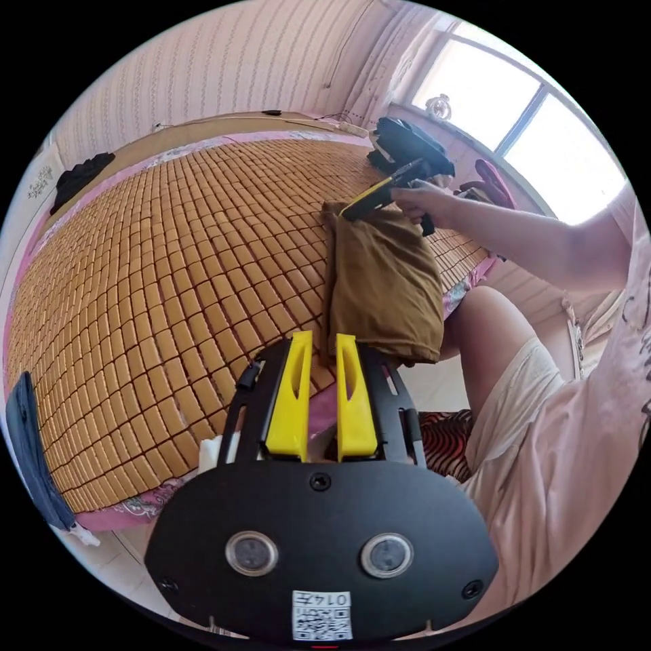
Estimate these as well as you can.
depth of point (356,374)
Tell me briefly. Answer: It's roughly 8.8 centimeters from the lens.
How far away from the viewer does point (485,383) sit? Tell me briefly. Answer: It's 25.9 centimeters away.
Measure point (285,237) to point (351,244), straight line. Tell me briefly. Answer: About 10.1 centimeters, straight-line.
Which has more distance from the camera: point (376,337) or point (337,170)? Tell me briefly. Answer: Point (337,170) is the farther one.
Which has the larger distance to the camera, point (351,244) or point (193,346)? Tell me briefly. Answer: I'd go with point (351,244).
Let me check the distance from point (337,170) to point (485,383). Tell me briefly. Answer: Roughly 64.1 centimeters in a straight line.
